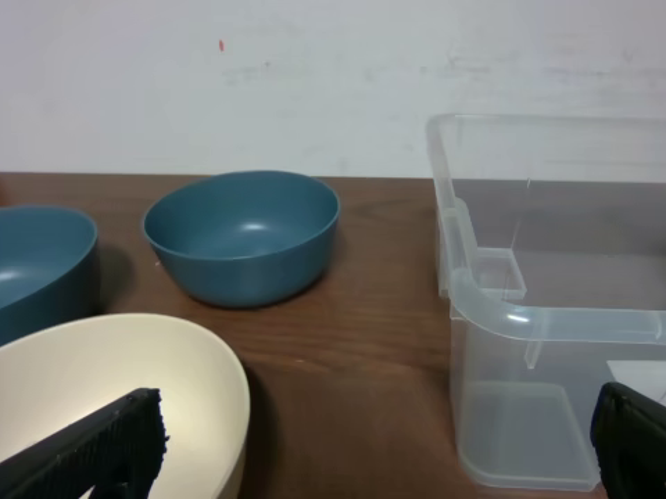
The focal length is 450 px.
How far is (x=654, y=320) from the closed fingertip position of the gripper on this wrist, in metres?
0.130

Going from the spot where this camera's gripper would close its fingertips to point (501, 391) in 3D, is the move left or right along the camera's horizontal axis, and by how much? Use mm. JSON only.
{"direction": "right", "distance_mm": 68}

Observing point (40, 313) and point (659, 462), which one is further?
point (40, 313)

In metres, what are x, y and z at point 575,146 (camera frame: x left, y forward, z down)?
(-0.207, 0.369, -0.089)

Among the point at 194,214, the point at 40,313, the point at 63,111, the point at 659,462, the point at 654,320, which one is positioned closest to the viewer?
the point at 659,462

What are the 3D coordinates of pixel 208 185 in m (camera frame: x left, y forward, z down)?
(0.122, 0.458, -0.064)

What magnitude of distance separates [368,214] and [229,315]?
211mm

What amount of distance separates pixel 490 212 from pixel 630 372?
254 mm

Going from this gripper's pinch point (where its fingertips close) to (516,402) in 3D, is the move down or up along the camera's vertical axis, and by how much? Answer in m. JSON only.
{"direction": "down", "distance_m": 0.035}

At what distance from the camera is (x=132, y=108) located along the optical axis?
60.1 centimetres

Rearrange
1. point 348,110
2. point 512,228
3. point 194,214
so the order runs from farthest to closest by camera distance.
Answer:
point 348,110 → point 194,214 → point 512,228

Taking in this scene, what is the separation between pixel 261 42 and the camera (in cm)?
53.8

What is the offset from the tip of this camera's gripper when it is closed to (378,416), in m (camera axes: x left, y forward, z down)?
(-0.022, 0.189, 0.072)

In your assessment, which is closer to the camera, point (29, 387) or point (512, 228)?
point (29, 387)

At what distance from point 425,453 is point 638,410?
21.0 cm

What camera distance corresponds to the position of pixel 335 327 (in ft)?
1.175

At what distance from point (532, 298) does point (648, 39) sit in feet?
1.171

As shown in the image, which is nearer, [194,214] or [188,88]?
[194,214]

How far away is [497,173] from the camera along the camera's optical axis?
1.278 ft

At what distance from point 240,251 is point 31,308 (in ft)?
0.618

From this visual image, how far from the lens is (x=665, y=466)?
60mm

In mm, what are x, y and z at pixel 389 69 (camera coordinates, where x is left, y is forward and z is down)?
(-68, 535, -215)

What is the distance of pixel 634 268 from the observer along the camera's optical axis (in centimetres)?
39.6

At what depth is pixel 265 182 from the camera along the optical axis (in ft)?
1.538

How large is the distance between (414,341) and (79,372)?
22.1 cm

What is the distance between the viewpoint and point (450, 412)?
0.283 m

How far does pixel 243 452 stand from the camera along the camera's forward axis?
20.4 cm
